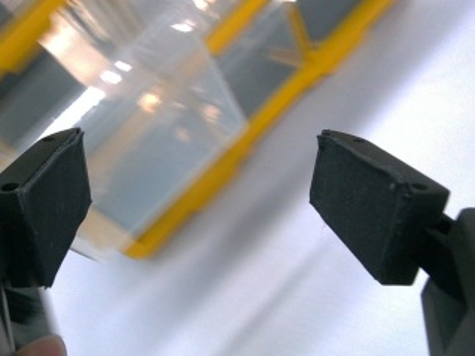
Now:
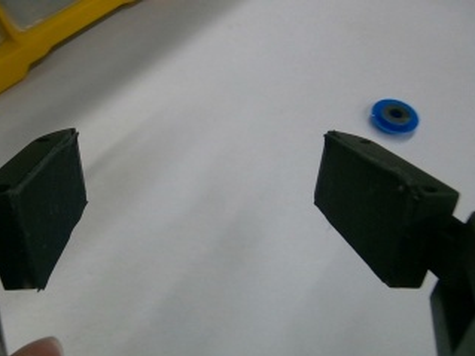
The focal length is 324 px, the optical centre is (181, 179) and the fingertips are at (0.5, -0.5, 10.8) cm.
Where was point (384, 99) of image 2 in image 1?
out of view
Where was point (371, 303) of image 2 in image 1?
out of view
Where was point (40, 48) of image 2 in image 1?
[243, 147]
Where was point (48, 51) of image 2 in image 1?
[252, 148]
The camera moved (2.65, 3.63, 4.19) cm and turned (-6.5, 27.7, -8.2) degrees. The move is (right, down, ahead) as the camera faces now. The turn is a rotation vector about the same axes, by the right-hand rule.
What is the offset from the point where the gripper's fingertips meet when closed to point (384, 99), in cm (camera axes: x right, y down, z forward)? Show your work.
Same point in image 1: out of view, so can't triangulate
Estimated depth ≈ 22.8 cm
Right of the camera = (x - centre x) · depth / focal length = (384 - 181) · 22.8 / 324 = 14.3 cm
Down from the camera = (y - centre y) · depth / focal length = (99 - 179) · 22.8 / 324 = -5.6 cm
From the fingertips = (right, down, depth) - fingertips = (14.3, -5.6, 22.8) - (0.5, -0.5, 10.8) = (13.8, -5.1, 12.0) cm
Between the fingers? no
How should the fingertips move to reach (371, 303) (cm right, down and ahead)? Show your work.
Same point in image 1: out of view, so can't triangulate
Estimated depth ≈ 16.4 cm
Right of the camera = (x - centre x) · depth / focal length = (371 - 181) · 16.4 / 324 = 9.6 cm
Down from the camera = (y - centre y) · depth / focal length = (303 - 179) · 16.4 / 324 = 6.3 cm
From the fingertips = (right, down, depth) - fingertips = (9.6, 6.3, 16.4) - (0.5, -0.5, 10.8) = (9.1, 6.8, 5.6) cm
Between the fingers? no
